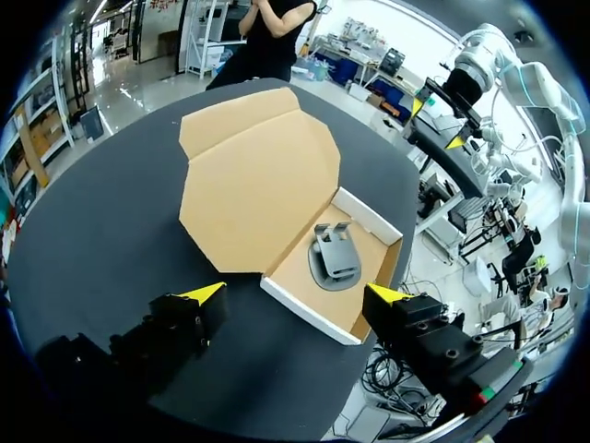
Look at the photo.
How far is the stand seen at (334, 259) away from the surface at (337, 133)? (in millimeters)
Straight line: 386 mm.

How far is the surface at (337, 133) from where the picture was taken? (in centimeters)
Maybe 50.2 cm.

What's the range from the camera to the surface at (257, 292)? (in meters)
The surface at (257, 292) sits about 0.227 m away.

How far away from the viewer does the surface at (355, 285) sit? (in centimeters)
I'd say 26.6 cm.

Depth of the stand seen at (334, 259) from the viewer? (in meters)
It's roughly 0.259 m from the lens.

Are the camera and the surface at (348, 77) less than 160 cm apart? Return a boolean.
False

